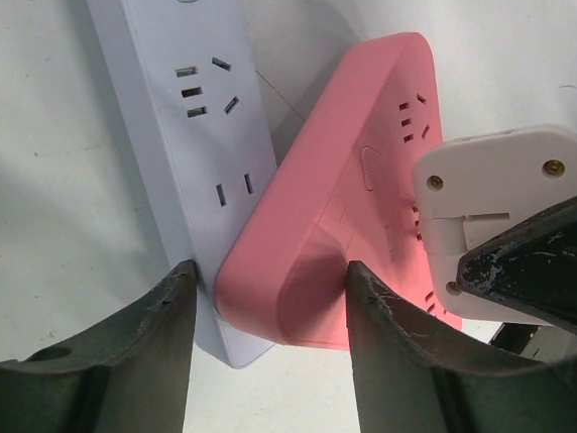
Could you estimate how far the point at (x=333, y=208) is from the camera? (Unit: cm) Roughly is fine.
14 cm.
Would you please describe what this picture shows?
A gripper with two dark fingers is at a pink power strip, with a pale lilac power strip beside it and part of a white object with screws at the right, all over a pale surface.
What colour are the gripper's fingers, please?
The gripper's fingers are black.
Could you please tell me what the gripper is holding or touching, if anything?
A pink power strip
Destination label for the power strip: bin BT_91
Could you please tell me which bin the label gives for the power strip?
The label gives bin BT_91.
